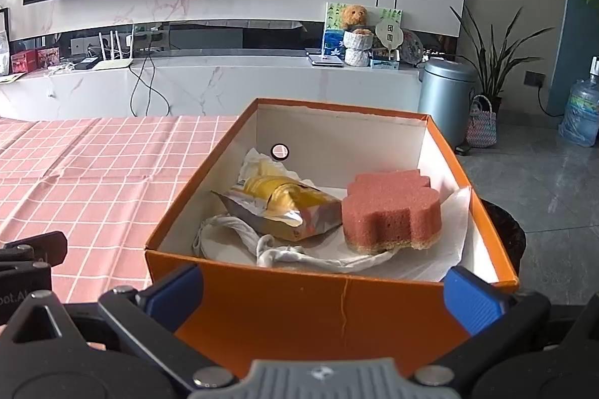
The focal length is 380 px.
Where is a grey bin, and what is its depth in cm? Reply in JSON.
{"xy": [447, 97], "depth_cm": 154.3}
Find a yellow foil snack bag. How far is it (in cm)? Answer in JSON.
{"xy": [281, 207], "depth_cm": 27.7}
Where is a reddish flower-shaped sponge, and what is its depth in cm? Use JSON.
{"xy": [389, 210], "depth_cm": 25.6}
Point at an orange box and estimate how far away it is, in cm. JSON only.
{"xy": [311, 308], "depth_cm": 19.4}
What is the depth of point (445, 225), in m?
0.269
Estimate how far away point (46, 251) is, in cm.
15.4
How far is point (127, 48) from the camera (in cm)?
162.8
